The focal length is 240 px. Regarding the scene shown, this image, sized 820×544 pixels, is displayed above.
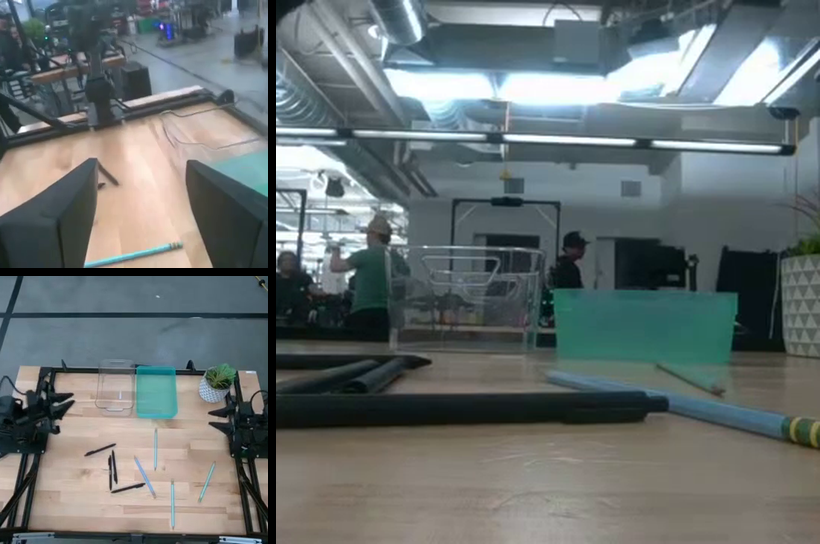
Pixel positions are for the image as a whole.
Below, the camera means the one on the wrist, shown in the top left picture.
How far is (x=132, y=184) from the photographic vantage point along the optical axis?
1.686ft

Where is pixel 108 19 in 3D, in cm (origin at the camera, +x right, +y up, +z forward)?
(-5.8, 26.4, 54.8)

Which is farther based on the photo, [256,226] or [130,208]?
[130,208]

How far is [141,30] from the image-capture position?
4833mm

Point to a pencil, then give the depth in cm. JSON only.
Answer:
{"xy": [133, 255], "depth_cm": 36.4}

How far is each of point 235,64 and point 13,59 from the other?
355.4 cm

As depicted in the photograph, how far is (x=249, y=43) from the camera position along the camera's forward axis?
4.117 metres

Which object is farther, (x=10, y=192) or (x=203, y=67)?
(x=203, y=67)

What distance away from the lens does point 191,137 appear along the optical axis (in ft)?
2.126

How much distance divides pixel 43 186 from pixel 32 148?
235 millimetres

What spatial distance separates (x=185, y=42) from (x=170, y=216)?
5161 mm

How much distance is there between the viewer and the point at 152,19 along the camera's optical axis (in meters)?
4.795

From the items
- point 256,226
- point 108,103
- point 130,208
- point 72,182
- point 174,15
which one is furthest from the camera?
point 174,15

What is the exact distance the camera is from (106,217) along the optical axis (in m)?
0.442

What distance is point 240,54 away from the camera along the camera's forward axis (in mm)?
4229

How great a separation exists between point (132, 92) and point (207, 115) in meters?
1.856

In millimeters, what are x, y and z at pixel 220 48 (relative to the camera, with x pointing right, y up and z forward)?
(1717, 1694, 4828)

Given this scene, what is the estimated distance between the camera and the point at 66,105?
6.932 ft
